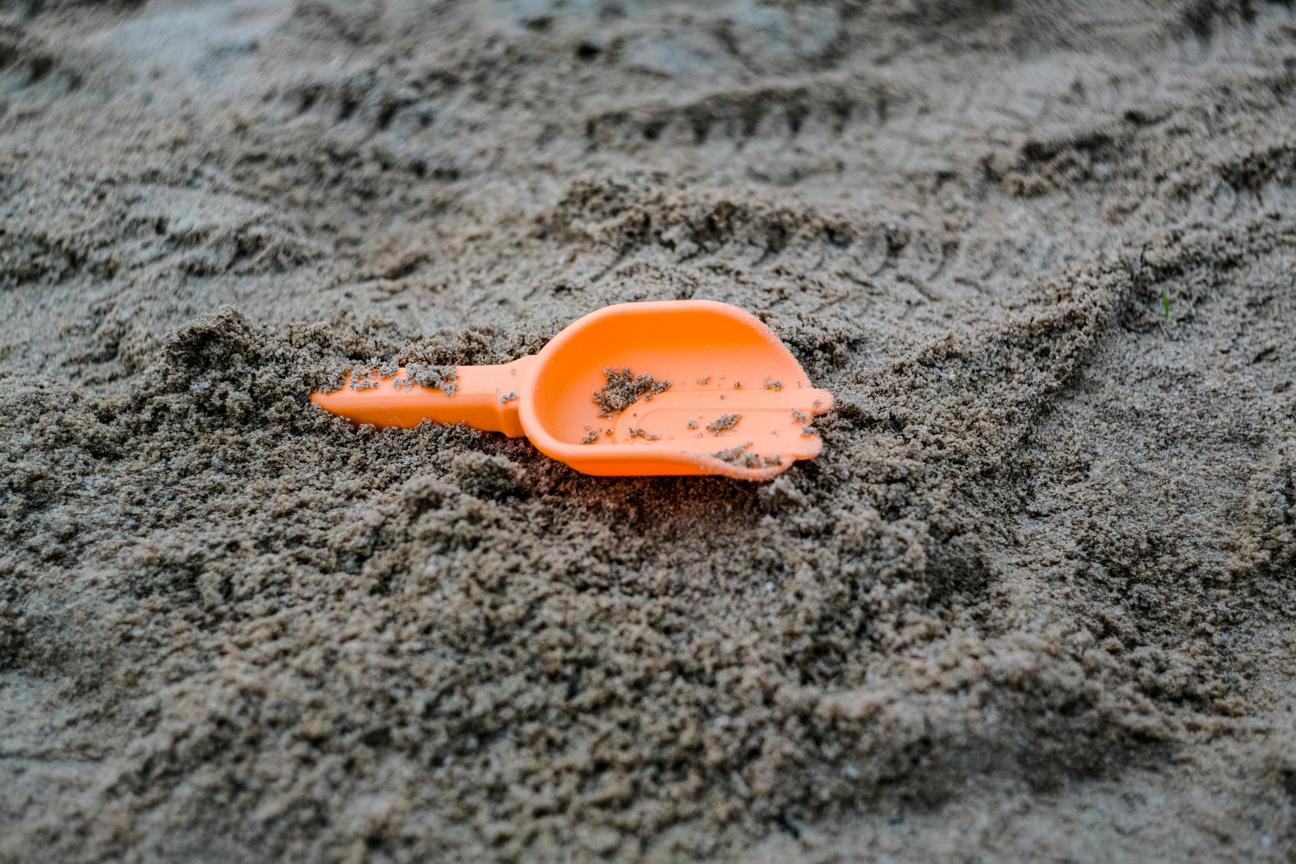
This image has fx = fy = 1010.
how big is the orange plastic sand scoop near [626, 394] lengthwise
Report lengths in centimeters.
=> Approximately 19 cm
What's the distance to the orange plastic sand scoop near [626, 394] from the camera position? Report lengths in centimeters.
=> Approximately 38 cm
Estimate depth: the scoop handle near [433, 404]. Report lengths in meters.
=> Approximately 0.37 m
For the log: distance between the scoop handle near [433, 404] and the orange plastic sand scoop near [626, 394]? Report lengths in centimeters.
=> Approximately 7 cm
